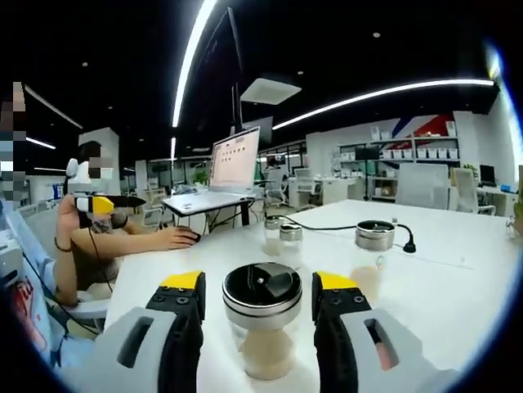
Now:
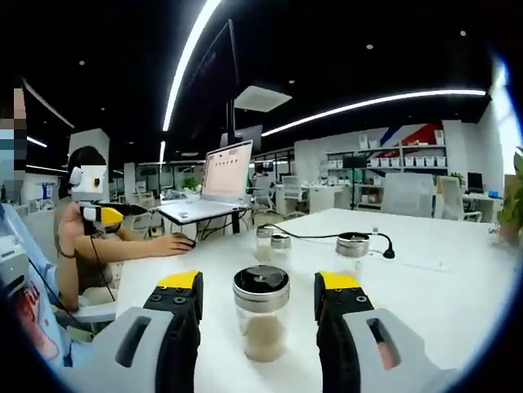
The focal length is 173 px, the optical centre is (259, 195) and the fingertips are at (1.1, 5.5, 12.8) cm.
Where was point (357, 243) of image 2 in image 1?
[380, 234]
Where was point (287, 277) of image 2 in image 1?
[297, 278]
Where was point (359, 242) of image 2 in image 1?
[383, 233]
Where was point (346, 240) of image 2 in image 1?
[368, 230]
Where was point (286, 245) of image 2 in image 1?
[297, 236]
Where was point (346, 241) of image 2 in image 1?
[367, 232]
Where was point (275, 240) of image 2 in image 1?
[285, 231]
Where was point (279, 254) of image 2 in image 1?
[289, 247]
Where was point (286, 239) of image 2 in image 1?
[296, 230]
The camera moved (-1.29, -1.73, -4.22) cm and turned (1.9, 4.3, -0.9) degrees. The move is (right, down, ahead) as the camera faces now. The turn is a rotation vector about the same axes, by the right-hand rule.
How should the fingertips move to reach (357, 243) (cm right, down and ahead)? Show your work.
Match in image 1: (380, 234)
Lens distortion: too large to triangulate
Depth: about 21.3 cm
Right of the camera: about 14.1 cm
Down from the camera: about 6.9 cm
From the fingertips = (right, down, depth) - fingertips = (14.1, 6.9, 21.3) - (1.1, 5.5, 12.8) = (13.0, 1.4, 8.5) cm
Between the fingers? no
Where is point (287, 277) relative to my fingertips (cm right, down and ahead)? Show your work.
Match in image 1: (297, 278)
Lens distortion: small
Corrected for the turn = (297, 278) rotated by (-1.9, -4.3, 0.9) degrees = (283, 284)
Shift in y = 284 - 277 = 7 px, too small to triangulate
Depth: about 14.6 cm
Right of the camera: about 2.6 cm
Down from the camera: about 7.6 cm
From the fingertips = (right, down, depth) - fingertips = (2.6, 7.6, 14.6) - (1.1, 5.5, 12.8) = (1.5, 2.1, 1.8) cm
Between the fingers? no
